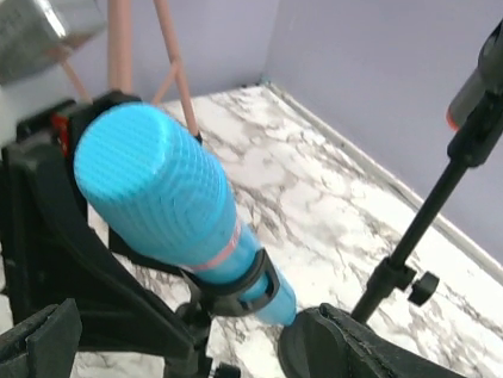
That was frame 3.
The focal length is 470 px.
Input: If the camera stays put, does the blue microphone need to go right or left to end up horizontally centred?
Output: Right.
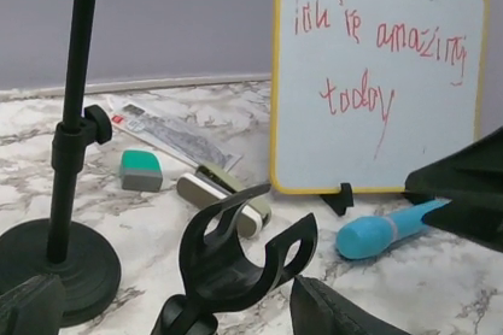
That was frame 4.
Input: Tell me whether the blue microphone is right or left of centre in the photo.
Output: Right.
